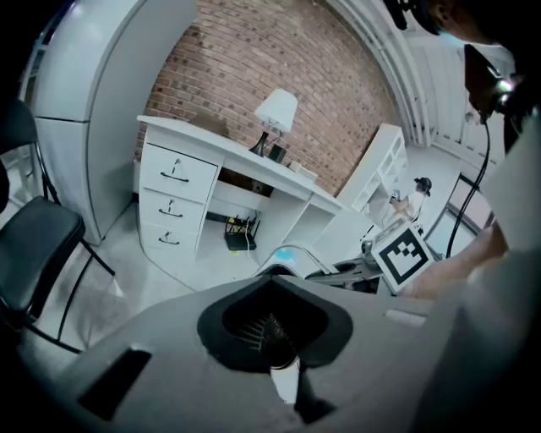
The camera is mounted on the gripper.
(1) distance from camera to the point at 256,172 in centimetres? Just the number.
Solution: 54.7
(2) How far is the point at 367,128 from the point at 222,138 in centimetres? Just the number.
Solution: 166.6
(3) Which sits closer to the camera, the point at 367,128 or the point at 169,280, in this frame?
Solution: point at 169,280
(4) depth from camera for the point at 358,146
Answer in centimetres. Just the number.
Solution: 129.1
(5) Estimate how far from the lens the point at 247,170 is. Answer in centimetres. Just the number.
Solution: 53.3
